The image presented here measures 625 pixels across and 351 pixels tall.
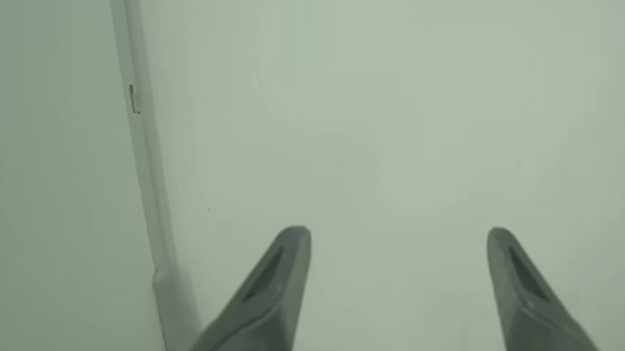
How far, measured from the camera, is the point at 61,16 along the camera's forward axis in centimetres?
53.0

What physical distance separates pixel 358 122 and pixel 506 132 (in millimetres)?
197

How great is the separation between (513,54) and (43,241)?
57.5cm

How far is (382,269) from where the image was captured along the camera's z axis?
0.66 metres

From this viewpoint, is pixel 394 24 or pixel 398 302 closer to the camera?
pixel 394 24

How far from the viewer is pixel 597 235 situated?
22.25 inches

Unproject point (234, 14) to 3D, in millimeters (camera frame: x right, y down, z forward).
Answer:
(-93, -201, 604)

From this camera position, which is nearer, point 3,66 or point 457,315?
point 3,66

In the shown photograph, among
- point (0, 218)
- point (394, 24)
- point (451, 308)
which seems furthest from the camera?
point (451, 308)

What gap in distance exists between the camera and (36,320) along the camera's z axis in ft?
1.65

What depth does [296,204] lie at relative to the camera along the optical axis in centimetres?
66.3

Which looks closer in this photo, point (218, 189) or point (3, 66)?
point (3, 66)

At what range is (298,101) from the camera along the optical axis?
617 millimetres

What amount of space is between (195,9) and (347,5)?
7.63 inches

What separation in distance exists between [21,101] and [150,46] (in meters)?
0.20

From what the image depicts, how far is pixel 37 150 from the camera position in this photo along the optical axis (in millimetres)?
507

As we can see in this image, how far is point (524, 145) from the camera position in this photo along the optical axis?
0.56 metres

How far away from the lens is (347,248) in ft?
2.18

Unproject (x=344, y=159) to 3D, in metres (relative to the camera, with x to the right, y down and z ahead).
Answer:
(0.047, -0.022, 0.626)

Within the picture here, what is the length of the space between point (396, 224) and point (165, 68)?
14.89 inches

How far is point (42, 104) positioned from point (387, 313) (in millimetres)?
518

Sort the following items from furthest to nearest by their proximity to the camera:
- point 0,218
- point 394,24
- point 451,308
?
1. point 451,308
2. point 394,24
3. point 0,218

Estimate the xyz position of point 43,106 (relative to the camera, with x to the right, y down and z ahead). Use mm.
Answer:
(-272, -69, 512)
